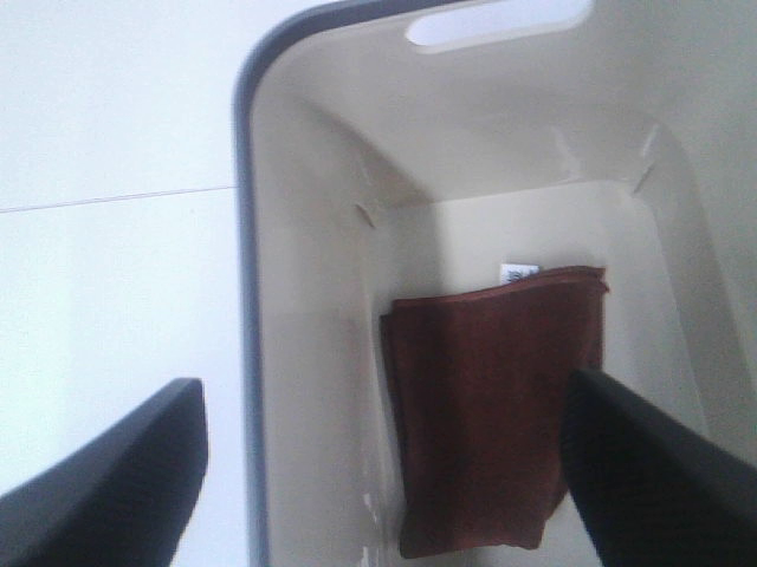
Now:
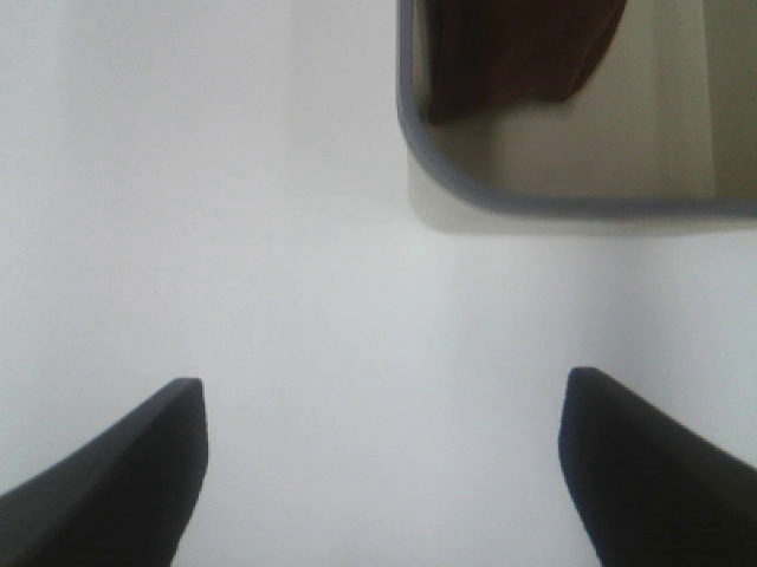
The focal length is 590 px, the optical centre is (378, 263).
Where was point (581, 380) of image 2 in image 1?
on the gripper
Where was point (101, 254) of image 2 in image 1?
out of view
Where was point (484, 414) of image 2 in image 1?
out of view
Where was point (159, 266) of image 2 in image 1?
out of view
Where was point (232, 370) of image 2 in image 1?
out of view
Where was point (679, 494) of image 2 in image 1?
on the gripper
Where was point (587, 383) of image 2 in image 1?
on the gripper
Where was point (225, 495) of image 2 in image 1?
out of view
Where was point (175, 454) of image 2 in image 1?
on the gripper
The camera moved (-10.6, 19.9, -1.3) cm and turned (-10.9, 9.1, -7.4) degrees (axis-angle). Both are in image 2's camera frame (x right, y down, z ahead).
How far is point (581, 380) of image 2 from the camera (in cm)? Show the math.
Same point in image 1: it moves with the camera, so can't triangulate
Depth ≈ 11.2 cm
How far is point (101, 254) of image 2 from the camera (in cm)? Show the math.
Same point in image 1: out of view, so can't triangulate
Depth ≈ 42.0 cm
